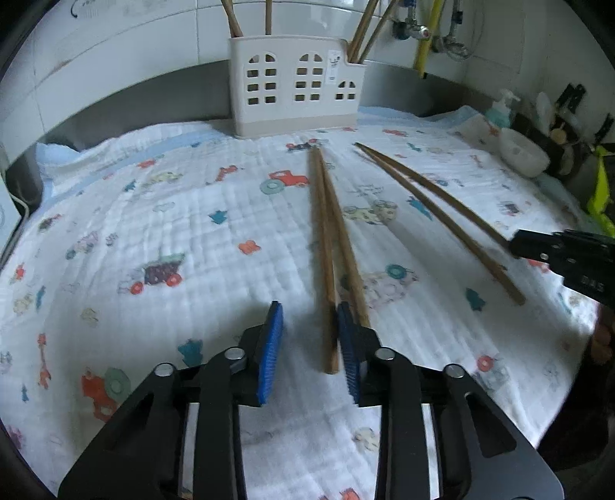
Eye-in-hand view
Out of point (262,426) and point (325,303), which one is the farther away? Answer: Point (325,303)
Could you estimate how far point (389,211) is from the camera? A rough figure will do. Answer: 189mm
camera to point (118,290) distance pls
A rough figure will do. Answer: 125mm
Would you say point (164,359) sits under 60mm away from the camera? Answer: No
Could you check which is nearer to the camera, point (180,131) or point (226,234)? Answer: Point (226,234)
What is the direct line distance between point (180,131) and point (389,211)? A rough figure will do. Answer: 312mm
Estimate how far point (325,303) lies from point (226,234) in the physical scene. A rough figure will do. Answer: 87mm
